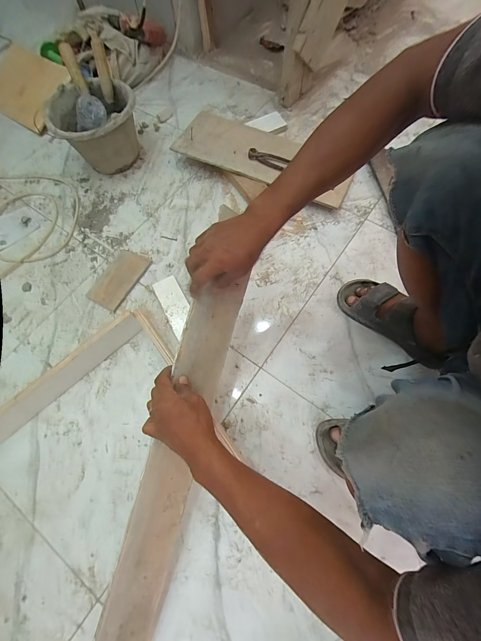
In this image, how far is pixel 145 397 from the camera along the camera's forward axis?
0.592m

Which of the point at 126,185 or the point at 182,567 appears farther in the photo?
the point at 126,185

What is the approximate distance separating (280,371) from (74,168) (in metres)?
0.862

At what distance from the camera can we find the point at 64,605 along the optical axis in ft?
1.539

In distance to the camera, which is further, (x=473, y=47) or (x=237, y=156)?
(x=237, y=156)

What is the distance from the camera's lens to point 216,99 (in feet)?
3.014

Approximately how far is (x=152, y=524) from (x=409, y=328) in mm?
581

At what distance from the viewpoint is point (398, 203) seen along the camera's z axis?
33.2 centimetres

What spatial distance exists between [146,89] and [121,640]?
4.469ft

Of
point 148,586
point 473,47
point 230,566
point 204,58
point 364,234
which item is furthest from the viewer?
point 204,58

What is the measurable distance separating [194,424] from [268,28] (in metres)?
1.476

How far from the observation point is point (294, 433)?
0.557 meters

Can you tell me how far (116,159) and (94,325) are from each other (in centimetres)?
48.4

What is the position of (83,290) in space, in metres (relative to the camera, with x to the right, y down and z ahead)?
(-0.398, -0.077, 0.691)

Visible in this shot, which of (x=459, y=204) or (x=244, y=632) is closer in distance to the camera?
(x=459, y=204)

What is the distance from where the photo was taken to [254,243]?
370 mm

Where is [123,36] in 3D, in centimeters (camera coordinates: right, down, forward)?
(-38.6, -93.9, 90.0)

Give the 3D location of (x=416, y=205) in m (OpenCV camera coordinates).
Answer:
(0.195, -0.127, 0.302)

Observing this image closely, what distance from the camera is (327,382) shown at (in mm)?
587

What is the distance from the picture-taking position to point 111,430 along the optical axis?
57.0cm

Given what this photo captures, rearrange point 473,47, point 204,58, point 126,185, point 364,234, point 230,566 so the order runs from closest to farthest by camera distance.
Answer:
point 473,47 < point 230,566 < point 364,234 < point 126,185 < point 204,58

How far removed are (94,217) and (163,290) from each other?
1.096 ft

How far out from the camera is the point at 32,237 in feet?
2.456
